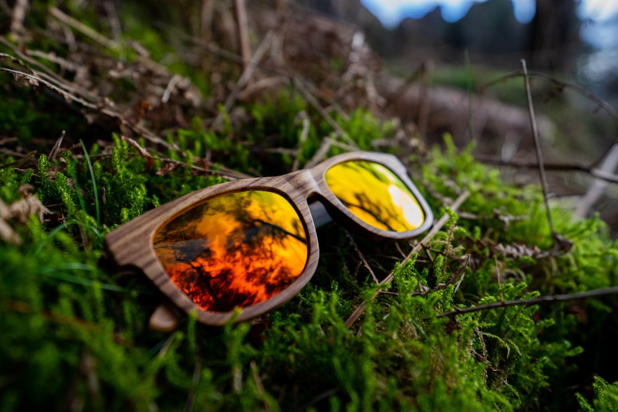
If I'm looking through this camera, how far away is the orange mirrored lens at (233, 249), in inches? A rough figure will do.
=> Approximately 6 in.
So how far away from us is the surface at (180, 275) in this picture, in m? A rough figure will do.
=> Approximately 0.13 m.
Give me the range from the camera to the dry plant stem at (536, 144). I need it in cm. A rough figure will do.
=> Approximately 20 cm.
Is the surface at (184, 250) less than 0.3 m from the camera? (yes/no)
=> Yes.
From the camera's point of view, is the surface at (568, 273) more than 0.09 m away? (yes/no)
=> Yes.
